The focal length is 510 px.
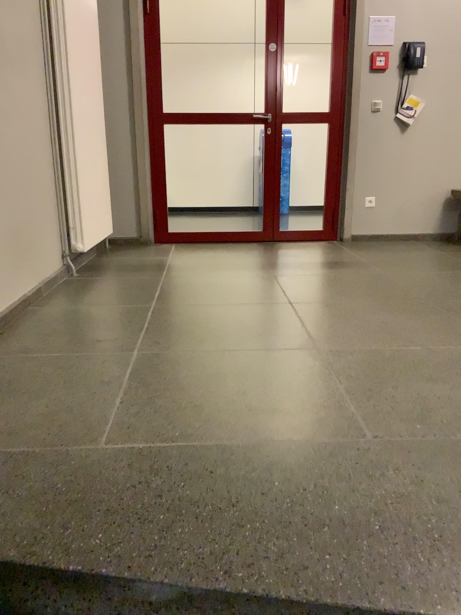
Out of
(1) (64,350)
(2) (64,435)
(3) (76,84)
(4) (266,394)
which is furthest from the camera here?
(3) (76,84)

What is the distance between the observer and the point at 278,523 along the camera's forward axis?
41.8 inches

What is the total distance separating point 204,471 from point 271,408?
38cm

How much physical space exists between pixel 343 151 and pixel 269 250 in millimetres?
1087

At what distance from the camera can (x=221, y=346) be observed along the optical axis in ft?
6.78

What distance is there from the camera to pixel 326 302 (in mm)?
2678

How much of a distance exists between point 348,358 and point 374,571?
41.4 inches

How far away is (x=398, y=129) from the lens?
440 cm

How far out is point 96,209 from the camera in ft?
12.2

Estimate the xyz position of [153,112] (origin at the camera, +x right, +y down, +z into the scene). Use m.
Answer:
(-0.63, -1.56, 4.26)

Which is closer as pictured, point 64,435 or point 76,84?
point 64,435

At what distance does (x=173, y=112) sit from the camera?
437cm

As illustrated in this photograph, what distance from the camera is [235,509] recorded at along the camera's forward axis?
3.63 ft

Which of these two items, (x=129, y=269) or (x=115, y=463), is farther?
(x=129, y=269)

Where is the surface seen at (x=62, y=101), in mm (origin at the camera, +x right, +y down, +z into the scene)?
(-1034, -1236, 3170)

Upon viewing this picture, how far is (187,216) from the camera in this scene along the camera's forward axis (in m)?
4.78

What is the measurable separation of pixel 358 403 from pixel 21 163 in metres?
2.02

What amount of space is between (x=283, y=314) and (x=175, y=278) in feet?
3.20

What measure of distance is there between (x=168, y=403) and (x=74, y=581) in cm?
64

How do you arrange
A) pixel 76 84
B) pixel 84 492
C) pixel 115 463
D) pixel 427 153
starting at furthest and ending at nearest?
pixel 427 153
pixel 76 84
pixel 115 463
pixel 84 492

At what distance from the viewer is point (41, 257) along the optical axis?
2852mm

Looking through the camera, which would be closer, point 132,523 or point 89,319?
point 132,523

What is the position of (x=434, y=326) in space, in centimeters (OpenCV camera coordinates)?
(91, 12, 227)
